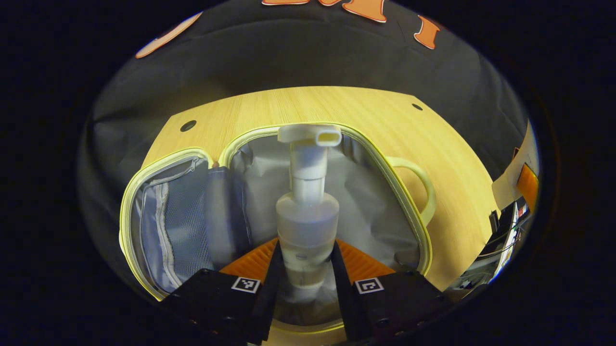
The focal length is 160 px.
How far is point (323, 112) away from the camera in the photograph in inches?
15.93

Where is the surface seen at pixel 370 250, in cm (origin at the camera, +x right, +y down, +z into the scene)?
(8.9, 11.9, 18.3)

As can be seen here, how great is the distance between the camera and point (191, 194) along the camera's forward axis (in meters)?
0.194

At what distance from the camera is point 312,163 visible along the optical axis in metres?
0.082

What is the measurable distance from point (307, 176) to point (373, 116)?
0.437 m

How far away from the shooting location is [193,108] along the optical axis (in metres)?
0.420

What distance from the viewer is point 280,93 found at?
1.541 feet

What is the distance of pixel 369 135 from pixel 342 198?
217mm

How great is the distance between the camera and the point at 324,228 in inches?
3.71

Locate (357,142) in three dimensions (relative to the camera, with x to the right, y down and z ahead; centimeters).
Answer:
(8.2, -6.5, 24.0)

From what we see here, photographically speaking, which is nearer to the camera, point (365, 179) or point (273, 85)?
point (365, 179)

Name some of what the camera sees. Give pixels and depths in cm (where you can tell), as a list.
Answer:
- suitcase (404, 192): 17.3 cm
- wooden table (337, 103): 43.9 cm
- pale handle (430, 193): 17.6 cm
- tube (510, 178)
- pump bottle (307, 226): 9.1 cm

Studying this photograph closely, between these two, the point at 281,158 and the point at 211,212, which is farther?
the point at 281,158

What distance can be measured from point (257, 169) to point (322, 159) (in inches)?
8.29

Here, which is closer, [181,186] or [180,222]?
[180,222]

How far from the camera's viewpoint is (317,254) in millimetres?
105

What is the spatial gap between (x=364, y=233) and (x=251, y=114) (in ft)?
1.426

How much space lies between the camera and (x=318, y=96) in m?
0.463
